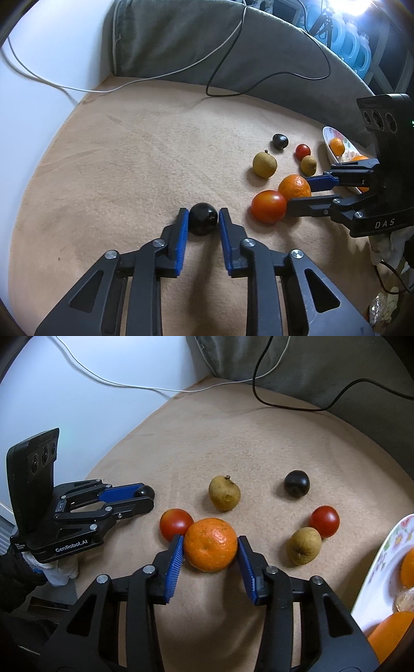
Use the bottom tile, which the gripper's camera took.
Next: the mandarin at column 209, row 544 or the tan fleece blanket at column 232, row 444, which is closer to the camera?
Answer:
The mandarin
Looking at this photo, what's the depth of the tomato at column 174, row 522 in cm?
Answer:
12.4cm
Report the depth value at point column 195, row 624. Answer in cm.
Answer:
9.7cm
